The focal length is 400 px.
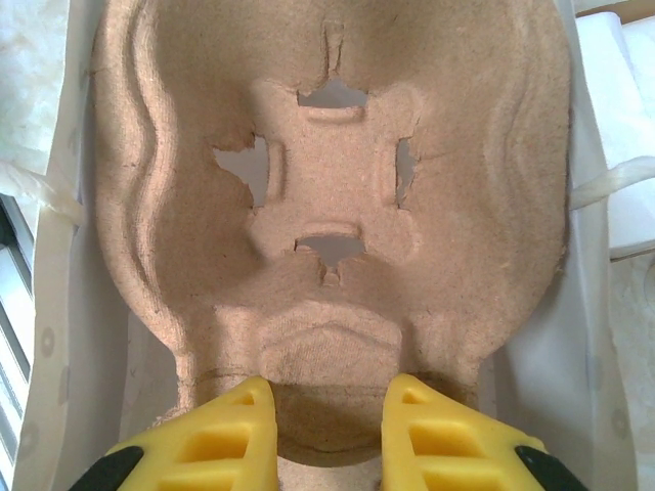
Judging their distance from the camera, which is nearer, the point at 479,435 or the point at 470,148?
the point at 479,435

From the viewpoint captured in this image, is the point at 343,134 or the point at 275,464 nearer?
the point at 275,464

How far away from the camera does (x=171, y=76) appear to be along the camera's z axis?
8.8 centimetres

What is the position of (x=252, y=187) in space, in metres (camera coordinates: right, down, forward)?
(-0.024, -0.020, 0.128)

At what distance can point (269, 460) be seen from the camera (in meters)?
0.061

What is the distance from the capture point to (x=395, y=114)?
0.121 metres

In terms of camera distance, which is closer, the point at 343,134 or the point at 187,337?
the point at 187,337

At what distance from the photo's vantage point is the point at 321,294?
0.095m

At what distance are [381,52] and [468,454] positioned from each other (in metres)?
0.097

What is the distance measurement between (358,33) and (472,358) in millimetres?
84

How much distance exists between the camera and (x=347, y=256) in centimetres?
12.5

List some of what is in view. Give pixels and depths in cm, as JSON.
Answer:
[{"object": "pulp cup tray", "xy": [328, 205], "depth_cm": 12.8}]

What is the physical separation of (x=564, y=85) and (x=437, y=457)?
7.7cm

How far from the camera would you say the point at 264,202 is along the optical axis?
127 millimetres

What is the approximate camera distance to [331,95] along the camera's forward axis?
0.125 meters

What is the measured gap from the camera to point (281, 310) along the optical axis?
0.297 ft

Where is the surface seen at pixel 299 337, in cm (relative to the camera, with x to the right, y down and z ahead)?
(-0.6, 1.9, 8.8)

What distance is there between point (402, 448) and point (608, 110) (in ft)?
1.282
